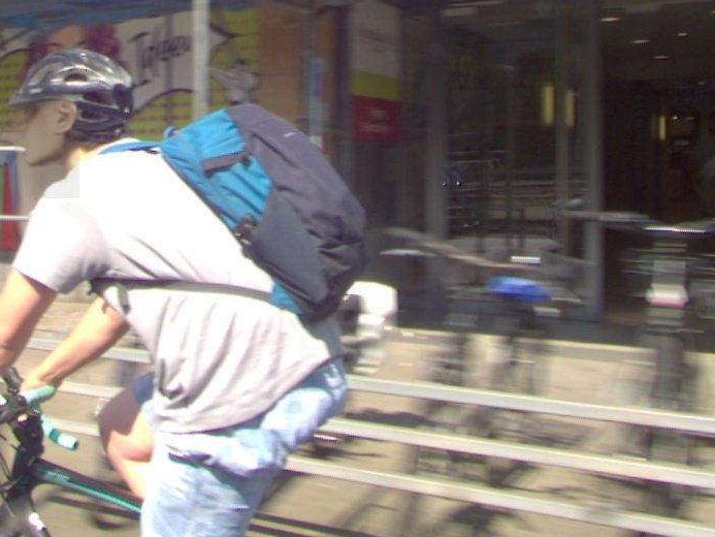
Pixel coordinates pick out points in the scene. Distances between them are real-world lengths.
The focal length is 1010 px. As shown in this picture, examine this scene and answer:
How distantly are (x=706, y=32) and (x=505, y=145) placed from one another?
3.20 metres

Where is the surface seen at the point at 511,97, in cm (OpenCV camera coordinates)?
(195, -216, 1371)

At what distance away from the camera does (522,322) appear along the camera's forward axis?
4.29 metres

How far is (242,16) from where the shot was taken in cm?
839

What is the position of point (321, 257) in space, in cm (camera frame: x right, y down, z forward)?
(-8, -2, 226)

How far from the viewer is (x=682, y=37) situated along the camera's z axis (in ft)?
49.2

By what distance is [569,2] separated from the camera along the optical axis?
28.3 feet

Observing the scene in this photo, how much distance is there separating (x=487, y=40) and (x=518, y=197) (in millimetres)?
3360

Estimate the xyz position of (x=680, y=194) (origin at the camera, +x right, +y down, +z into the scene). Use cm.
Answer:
(1009, -238, 3501)

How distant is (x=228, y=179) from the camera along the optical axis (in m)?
1.84

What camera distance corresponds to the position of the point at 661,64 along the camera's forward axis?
61.8ft

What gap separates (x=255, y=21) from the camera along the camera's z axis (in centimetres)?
836

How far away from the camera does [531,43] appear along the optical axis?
1252cm

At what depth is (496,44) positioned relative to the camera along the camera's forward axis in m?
12.4

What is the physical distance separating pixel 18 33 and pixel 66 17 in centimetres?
111
